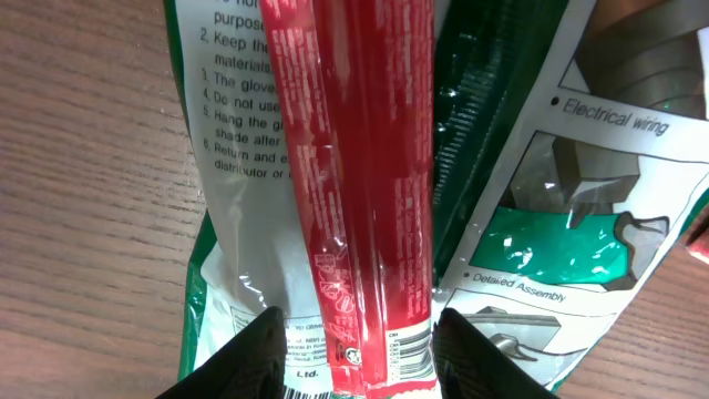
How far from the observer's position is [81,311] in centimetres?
12.3

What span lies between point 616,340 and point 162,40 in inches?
7.60

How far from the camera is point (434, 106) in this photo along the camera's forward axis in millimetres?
70

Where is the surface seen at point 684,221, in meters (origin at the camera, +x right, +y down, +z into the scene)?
(0.079, 0.005, 0.086)

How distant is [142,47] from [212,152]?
0.043m

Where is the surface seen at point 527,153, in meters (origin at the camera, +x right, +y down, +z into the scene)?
(0.035, -0.009, 0.073)

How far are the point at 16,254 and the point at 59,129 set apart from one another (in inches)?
1.84

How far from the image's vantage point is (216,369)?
0.063m

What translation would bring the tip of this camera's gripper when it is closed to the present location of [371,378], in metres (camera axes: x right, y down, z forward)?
(0.005, 0.019, 0.010)

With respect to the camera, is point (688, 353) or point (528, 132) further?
point (688, 353)

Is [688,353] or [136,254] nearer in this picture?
[136,254]

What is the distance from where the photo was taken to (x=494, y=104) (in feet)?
0.227

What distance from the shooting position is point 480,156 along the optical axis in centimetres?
7.5

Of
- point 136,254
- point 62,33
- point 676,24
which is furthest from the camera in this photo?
point 136,254

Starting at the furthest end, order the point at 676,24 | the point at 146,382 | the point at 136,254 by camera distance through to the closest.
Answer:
1. the point at 146,382
2. the point at 136,254
3. the point at 676,24

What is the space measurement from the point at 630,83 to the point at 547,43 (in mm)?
18

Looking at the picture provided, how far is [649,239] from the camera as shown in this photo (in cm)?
8.8

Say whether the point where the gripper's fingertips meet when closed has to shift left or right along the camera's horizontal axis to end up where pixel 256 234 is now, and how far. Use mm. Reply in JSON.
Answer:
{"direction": "left", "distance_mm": 22}

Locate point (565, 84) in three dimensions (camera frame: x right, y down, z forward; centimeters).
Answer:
(3.9, -2.1, 6.6)

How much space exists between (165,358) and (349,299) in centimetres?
9.1

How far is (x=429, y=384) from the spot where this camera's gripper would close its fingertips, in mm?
38

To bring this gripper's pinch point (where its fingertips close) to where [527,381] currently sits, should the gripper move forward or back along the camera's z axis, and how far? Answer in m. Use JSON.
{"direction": "back", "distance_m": 0.036}

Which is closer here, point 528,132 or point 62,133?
point 528,132

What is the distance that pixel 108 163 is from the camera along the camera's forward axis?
0.103 meters

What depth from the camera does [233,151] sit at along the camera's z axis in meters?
0.072

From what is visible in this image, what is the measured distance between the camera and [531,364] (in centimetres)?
11.1

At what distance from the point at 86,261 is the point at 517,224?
0.130 metres
